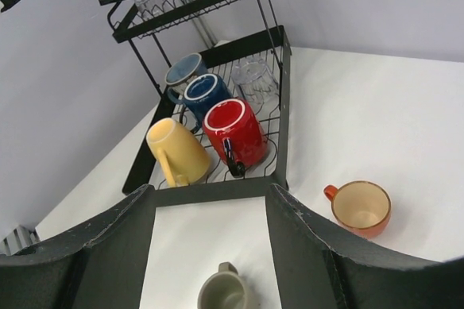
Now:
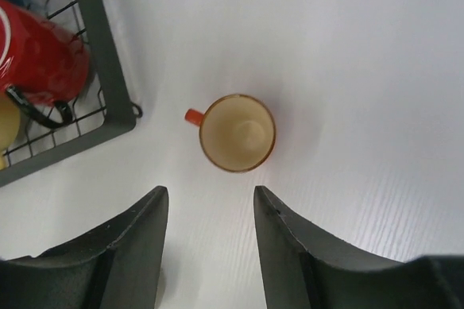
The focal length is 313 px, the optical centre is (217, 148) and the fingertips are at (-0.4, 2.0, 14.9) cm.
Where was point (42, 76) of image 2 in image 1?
[243, 143]
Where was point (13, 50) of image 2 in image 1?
[239, 123]
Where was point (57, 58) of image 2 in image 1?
[255, 138]
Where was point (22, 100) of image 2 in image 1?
[226, 149]
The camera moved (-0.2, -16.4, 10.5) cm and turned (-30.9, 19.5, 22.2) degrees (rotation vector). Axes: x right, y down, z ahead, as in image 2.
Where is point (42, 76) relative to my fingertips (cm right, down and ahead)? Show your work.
Same point in image 1: (243, 143)
Lens distortion: small
With the camera's turn undone = (243, 143) rotated by (30.9, -19.5, -22.2) degrees = (86, -35)
Shift in y = -35 − 76 = -111 px
Pixels from centre = -35 − 148 = -183 px
Depth = (focal length × move down − pixels from centre × move ahead) ÷ shift = (313 × (-16.4) − (-183) × 10.5) ÷ (-111) = (-5133.2 − (-1921.5)) ÷ (-111) = -3211.7 ÷ (-111) = 28.9 cm
Right of the camera ≈ -16.4 cm
Down from the camera ≈ -6.8 cm
From the fingertips = (right, down, depth) − fingertips = (-16.4, -6.8, 28.9) − (-0.4, 2.0, 14.9) = (-16.0, -8.8, 14.0) cm
Would closing now pinch that exact spot? no
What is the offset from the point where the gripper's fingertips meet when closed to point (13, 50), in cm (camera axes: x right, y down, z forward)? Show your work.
Same point in image 1: (239, 123)
Lens distortion: small
With the camera's turn undone = (239, 123) rotated by (30.9, -19.5, -22.2) degrees = (68, -62)
Shift in y = -62 − 50 = -112 px
Pixels from centre = -62 − 148 = -210 px
Depth = (focal length × move down − pixels from centre × move ahead) ÷ shift = (313 × (-16.4) − (-210) × 10.5) ÷ (-112) = (-5133.2 − (-2205)) ÷ (-112) = -2928.2 ÷ (-112) = 26.1 cm
Right of the camera ≈ -17.3 cm
Down from the camera ≈ -8.4 cm
From the fingertips = (right, down, depth) − fingertips = (-17.3, -8.4, 26.1) − (-0.4, 2.0, 14.9) = (-16.9, -10.4, 11.2) cm
Would closing now pinch that exact spot? no
